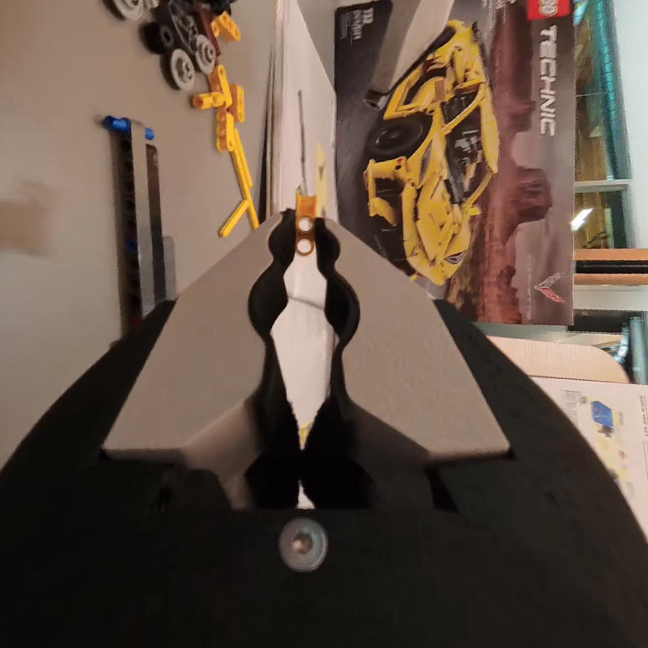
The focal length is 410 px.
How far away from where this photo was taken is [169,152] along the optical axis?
18.3cm

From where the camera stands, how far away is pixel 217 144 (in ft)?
0.73

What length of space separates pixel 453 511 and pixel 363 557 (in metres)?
0.02

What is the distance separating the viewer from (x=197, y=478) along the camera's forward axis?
0.06 meters

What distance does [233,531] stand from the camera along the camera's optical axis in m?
0.06

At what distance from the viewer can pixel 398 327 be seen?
8.9 cm

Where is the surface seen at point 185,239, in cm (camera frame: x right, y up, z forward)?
(-7.1, 4.5, 20.2)

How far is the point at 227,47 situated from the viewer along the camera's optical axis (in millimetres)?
225

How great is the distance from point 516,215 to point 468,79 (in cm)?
16.2

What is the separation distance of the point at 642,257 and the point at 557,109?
8.698 ft

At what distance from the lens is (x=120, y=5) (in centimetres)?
13.8

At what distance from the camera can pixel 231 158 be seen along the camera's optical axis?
0.788 ft

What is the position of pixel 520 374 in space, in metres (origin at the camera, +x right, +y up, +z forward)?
(0.037, -0.009, 0.081)

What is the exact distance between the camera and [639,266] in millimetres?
1409

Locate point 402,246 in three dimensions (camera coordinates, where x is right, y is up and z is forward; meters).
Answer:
(0.092, 0.096, 0.474)
